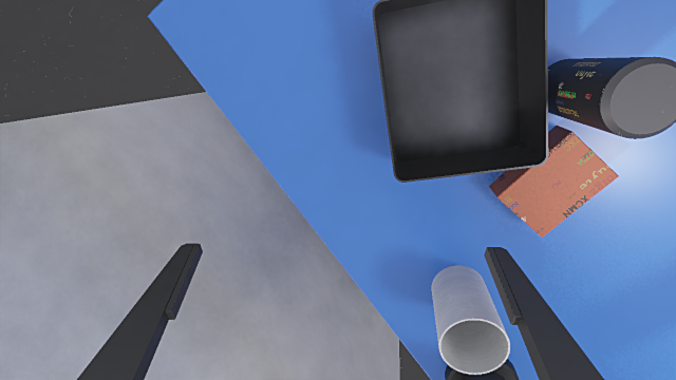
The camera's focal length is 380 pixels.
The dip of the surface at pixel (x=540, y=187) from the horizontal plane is 0 deg.
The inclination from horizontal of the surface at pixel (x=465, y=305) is 89 deg.
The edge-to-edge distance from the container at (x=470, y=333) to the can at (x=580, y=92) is 18.9cm.
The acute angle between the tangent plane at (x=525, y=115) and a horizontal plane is 90 deg.
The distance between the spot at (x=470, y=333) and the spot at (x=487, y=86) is 26.9cm.
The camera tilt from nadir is 20 deg.
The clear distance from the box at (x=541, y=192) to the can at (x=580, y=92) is 1.0cm.
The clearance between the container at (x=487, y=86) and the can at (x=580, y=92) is 1.3cm.
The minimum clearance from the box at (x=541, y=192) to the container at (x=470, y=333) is 8.1cm.
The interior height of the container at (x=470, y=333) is 9.7cm.
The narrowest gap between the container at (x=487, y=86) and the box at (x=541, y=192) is 1.1cm.
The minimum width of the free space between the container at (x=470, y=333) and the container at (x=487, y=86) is 13.3cm.
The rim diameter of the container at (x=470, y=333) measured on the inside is 6.2cm.
